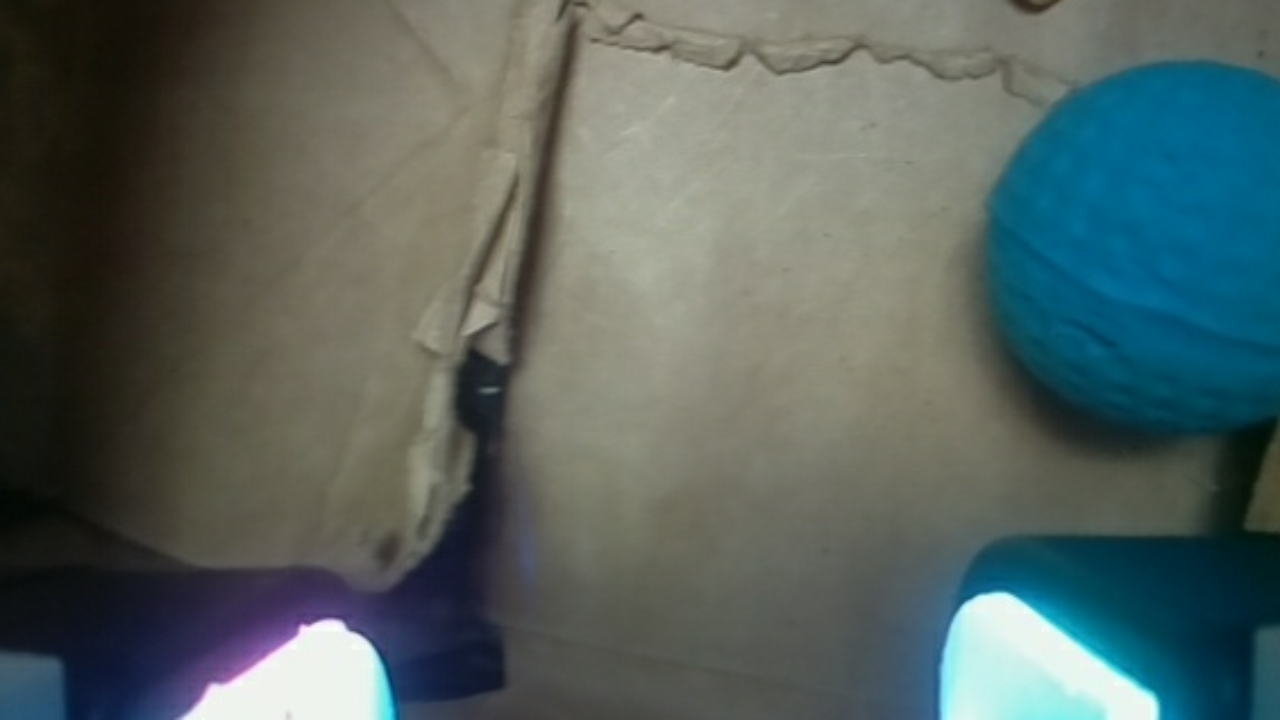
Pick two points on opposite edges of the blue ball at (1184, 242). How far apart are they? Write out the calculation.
True span ~ 3.9 cm
Opposite edges: (1184, 64), (1184, 430)
Span in the image = 430 - 64 = 366 px
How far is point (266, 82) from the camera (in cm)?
11.5
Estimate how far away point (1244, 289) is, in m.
0.069
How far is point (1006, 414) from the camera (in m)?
0.099
